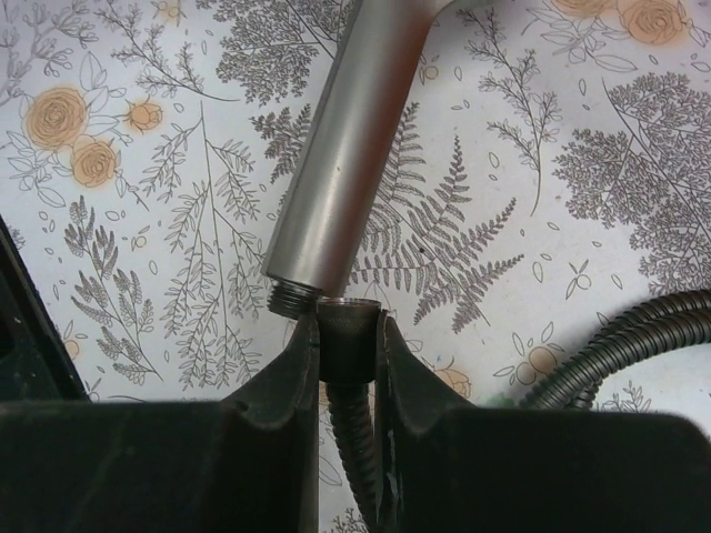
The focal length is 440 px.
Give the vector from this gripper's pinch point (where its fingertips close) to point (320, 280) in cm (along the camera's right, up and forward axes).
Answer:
(-1.1, 1.6, 0.6)

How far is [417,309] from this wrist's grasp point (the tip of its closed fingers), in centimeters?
6.8

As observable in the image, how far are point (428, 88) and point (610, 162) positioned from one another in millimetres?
98

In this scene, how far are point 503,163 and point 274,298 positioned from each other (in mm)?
134

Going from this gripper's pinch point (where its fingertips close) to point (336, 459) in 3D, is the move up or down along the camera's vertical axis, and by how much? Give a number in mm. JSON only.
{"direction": "down", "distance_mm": 68}

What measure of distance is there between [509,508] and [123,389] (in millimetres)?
234

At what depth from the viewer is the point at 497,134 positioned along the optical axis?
0.722ft

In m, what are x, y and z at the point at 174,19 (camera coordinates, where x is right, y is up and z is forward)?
(-0.107, 0.149, 0.255)

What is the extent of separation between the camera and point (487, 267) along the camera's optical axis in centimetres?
20.9

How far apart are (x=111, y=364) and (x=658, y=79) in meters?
0.31

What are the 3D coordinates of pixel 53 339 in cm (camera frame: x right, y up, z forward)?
(-16.2, -3.6, 23.1)

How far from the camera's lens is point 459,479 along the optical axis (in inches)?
1.39

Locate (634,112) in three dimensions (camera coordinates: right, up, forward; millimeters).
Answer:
(138, 79, 214)

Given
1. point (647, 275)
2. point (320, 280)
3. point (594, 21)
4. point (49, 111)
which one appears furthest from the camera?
point (49, 111)

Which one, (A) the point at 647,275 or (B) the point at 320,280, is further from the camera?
(A) the point at 647,275

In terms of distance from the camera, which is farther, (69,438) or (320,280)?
(320,280)

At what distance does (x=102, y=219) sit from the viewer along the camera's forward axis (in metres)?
0.24

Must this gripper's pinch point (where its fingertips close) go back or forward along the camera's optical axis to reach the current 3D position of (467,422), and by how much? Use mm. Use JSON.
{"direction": "back", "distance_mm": 115}

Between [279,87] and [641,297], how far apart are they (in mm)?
211

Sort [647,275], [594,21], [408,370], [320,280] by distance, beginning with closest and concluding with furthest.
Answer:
[408,370]
[320,280]
[647,275]
[594,21]

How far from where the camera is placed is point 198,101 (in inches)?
9.60

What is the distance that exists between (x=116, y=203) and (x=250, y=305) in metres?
0.10

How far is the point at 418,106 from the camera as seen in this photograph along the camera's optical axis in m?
0.23

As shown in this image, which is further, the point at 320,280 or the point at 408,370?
the point at 320,280

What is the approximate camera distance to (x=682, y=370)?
0.629 feet

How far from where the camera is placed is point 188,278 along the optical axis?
0.23 meters

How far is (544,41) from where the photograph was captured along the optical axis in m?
0.23
